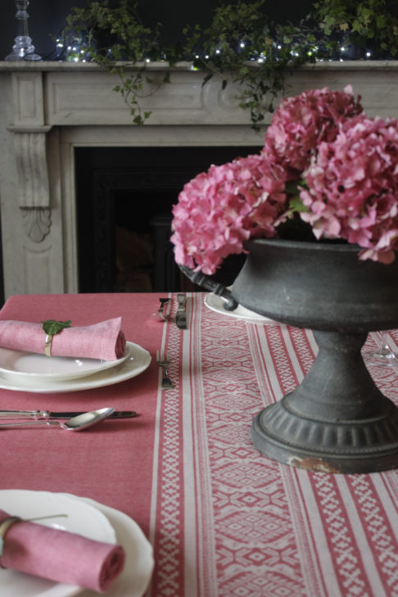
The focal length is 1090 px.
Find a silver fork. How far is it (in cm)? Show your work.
Pixel: (165, 366)
Edge pixels: (158, 350), (168, 389)
Size in the image = √((168 - 158)² + (389 - 350)²) = 40 px
True size ≈ 7.8 cm
Depth = focal length × true size / size in the image = 1090 × 7.8 / 40 = 212.6 cm
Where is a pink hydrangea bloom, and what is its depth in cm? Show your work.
Pixel: (227, 210)
Edge pixels: (175, 255), (279, 166)
Size in the image = √((279 - 175)² + (255 - 166)²) = 137 px
True size ≈ 21.8 cm
Depth = focal length × true size / size in the image = 1090 × 21.8 / 137 = 173.4 cm
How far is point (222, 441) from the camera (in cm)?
186.1
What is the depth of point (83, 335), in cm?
211.0
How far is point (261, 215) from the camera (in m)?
1.732
